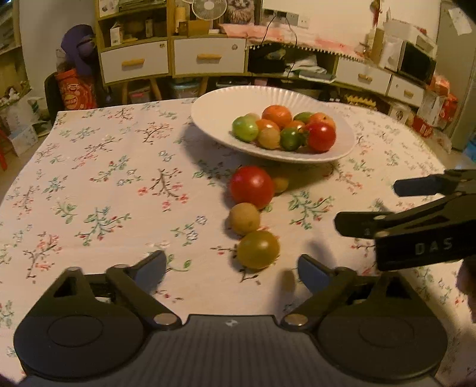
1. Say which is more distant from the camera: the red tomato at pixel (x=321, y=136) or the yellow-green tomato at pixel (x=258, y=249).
The red tomato
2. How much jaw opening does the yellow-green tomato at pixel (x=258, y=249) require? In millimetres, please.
31 mm
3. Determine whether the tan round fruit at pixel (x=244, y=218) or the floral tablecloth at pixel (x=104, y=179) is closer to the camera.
The tan round fruit
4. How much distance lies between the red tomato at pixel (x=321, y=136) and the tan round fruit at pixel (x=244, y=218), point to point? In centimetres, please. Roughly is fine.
12 cm
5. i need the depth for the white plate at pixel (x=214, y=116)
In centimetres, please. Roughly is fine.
27 cm
